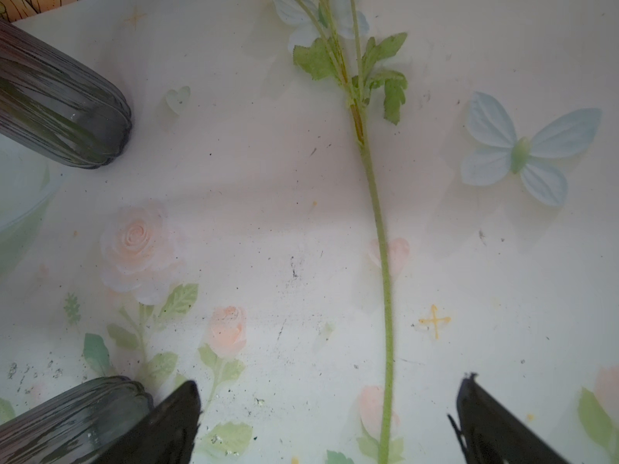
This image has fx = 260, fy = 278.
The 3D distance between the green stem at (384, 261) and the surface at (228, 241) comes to 16.2 centimeters.
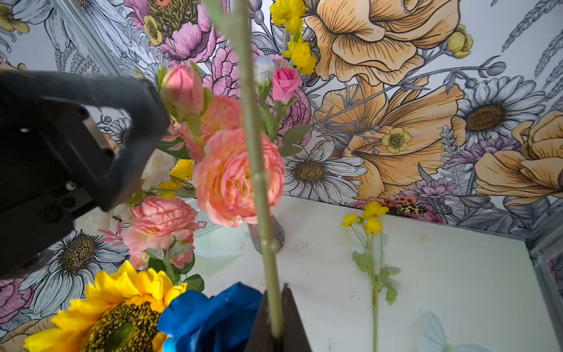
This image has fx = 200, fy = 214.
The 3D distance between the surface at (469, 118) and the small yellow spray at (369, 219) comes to 31.7 centimeters.
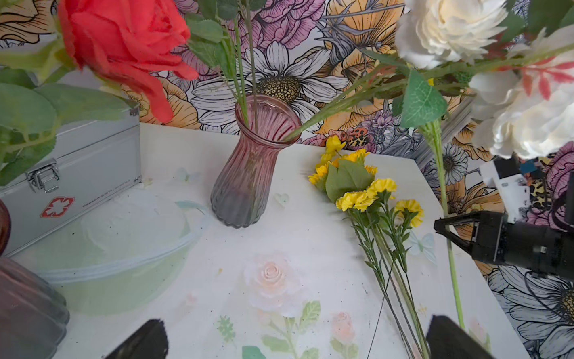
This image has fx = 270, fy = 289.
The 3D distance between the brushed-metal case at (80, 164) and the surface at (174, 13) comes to 29.2 centimeters.
